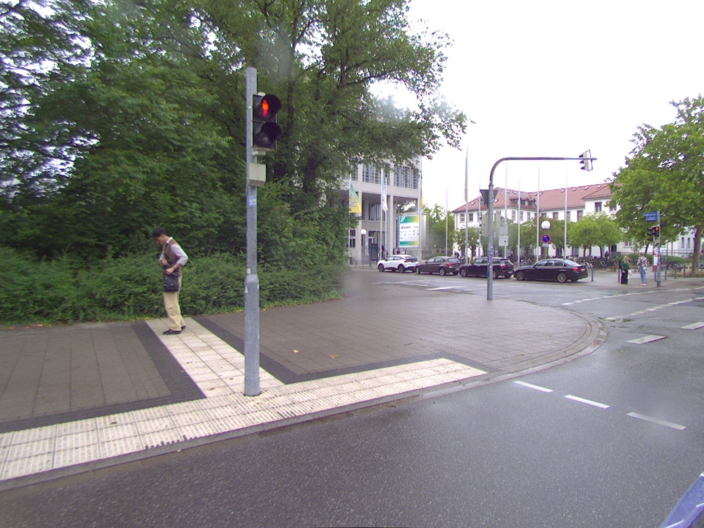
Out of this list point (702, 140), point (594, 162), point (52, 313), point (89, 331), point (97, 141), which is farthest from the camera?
point (702, 140)

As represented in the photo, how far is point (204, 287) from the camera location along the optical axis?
34.1ft

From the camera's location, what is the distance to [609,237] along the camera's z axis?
1804 inches

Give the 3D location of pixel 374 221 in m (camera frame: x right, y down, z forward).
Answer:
(3.27, -6.05, 63.67)

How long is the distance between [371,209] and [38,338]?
64.4 meters

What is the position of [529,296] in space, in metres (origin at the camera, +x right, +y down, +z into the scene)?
(7.03, 1.25, 17.11)

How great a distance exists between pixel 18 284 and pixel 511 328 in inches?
378

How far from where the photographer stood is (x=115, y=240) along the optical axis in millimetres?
10312

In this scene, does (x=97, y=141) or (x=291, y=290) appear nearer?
(x=97, y=141)

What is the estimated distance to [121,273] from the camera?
9193 mm

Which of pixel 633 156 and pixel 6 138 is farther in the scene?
pixel 633 156

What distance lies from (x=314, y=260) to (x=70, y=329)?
783cm

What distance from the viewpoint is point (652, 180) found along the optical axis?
26.2m

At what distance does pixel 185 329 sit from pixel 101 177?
4.39m

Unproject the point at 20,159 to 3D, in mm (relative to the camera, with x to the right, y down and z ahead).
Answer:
(-10884, -3315, 14634)

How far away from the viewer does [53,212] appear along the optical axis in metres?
9.23

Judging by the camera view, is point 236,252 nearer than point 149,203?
No

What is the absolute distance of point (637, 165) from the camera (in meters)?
29.9

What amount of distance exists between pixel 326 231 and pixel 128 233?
7.96m

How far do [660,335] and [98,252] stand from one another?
12.4m

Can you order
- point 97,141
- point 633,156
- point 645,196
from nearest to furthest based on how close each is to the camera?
point 97,141 < point 645,196 < point 633,156

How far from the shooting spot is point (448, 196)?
5752cm

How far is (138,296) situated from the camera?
930 cm
